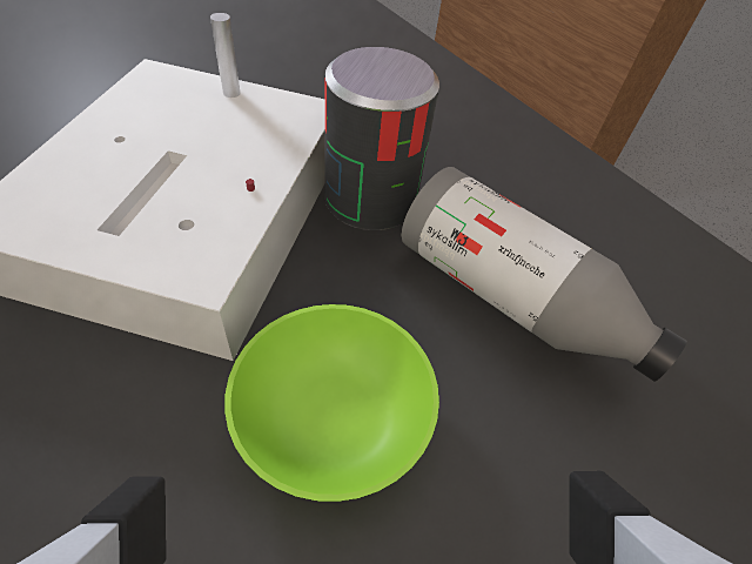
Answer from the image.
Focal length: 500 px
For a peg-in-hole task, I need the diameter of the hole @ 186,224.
9 millimetres
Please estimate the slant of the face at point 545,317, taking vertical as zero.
10 degrees
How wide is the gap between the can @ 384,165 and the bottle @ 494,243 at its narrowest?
19 millimetres
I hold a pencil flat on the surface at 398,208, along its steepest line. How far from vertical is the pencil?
0 degrees
